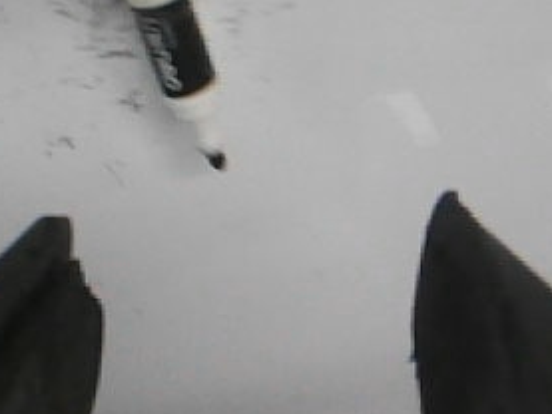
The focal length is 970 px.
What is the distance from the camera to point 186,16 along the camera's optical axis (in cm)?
22.8

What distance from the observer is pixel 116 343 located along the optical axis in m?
0.34

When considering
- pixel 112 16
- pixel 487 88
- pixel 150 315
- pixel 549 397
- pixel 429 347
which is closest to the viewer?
pixel 549 397

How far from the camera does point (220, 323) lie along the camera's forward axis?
0.34 metres

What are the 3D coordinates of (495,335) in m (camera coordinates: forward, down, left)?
(0.101, 0.012, -0.022)

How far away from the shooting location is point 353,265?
322 millimetres

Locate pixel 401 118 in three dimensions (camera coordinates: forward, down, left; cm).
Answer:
(28.4, -2.6, -3.7)

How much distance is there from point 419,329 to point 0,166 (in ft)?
0.61

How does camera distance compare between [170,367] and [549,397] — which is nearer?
[549,397]

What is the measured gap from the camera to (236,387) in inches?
14.06

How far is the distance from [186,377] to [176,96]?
138 mm

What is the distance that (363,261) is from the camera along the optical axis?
1.054 ft

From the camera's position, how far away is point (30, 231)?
117 millimetres

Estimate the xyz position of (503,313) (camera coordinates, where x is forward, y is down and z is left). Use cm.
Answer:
(10.0, 1.0, -2.2)

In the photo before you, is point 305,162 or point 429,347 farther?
point 305,162

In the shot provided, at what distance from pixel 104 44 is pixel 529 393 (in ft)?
0.62

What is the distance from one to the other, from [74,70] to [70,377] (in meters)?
0.16

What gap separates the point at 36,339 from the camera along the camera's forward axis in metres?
0.10

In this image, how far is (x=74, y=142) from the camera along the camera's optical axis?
280 millimetres

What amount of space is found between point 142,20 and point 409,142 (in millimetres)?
99

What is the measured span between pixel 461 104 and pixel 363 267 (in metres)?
0.07

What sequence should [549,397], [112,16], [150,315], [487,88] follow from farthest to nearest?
1. [150,315]
2. [487,88]
3. [112,16]
4. [549,397]

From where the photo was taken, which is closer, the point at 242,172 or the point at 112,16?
the point at 112,16
